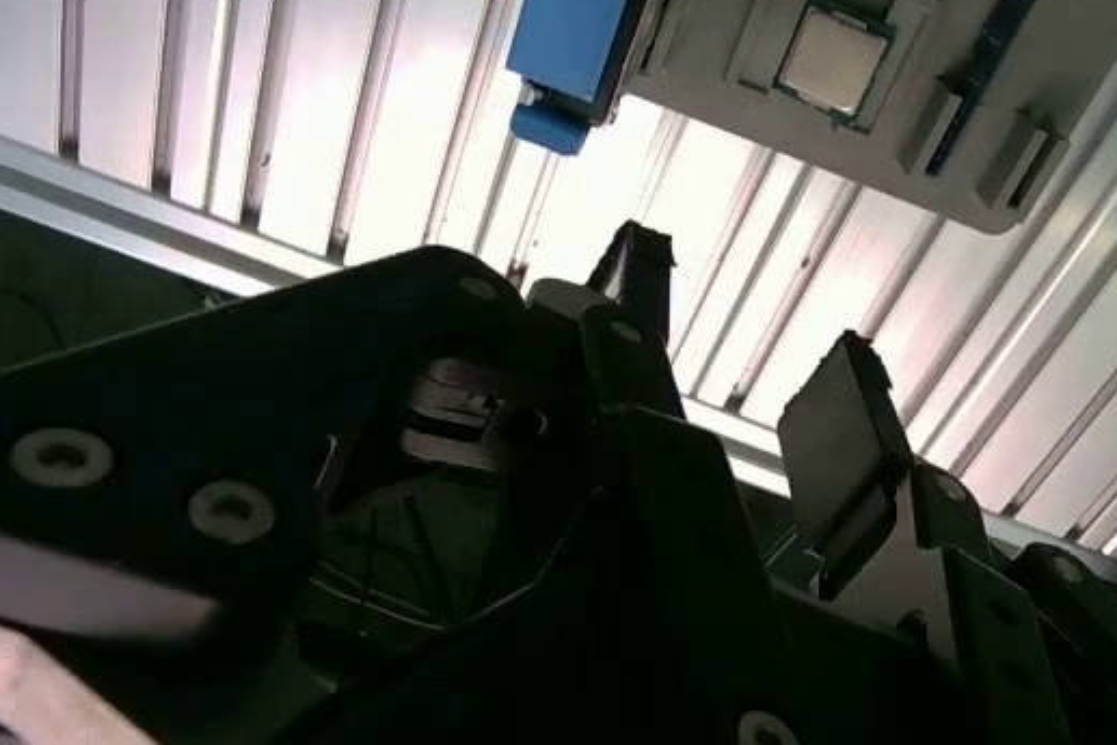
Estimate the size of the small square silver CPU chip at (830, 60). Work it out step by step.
Real span ≈ 3.2 cm
Opposite edges: (793, 43), (869, 79)
Span in the image = √((869 − 793)² + (79 − 43)²) = 84 px
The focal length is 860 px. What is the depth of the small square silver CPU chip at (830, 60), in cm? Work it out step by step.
Depth = focal length × real span / span in the image = 860 × 3.2 / 84 = 32.8 cm
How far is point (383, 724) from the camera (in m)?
0.061
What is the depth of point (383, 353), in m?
0.089
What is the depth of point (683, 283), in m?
0.393
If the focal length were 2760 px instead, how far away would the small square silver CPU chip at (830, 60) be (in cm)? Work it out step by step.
Depth = focal length × real span / span in the image = 2760 × 3.2 / 84 = 105.1 cm
